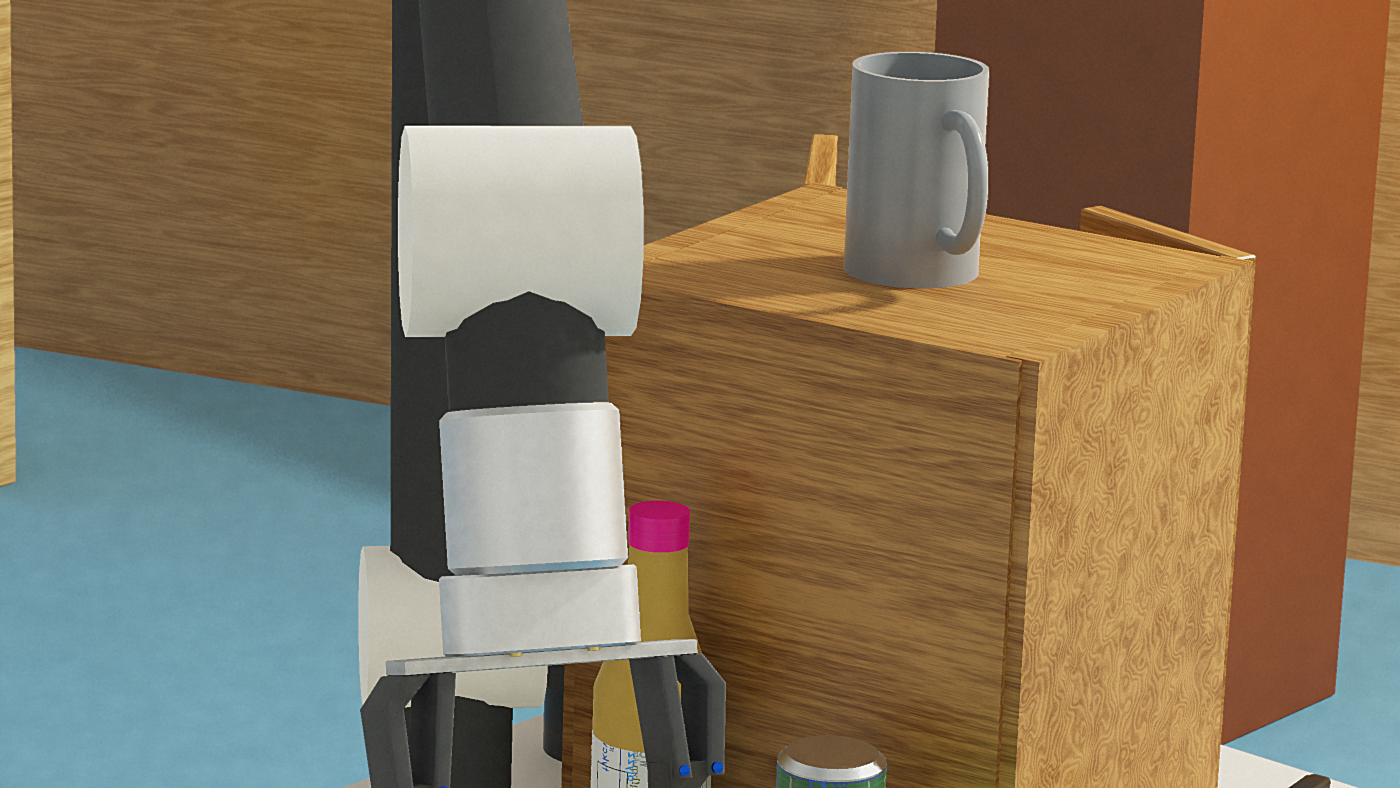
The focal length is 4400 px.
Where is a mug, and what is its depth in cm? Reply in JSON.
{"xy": [916, 169], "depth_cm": 218.4}
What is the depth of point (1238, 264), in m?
2.266
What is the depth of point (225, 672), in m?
4.699
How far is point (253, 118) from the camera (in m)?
5.627
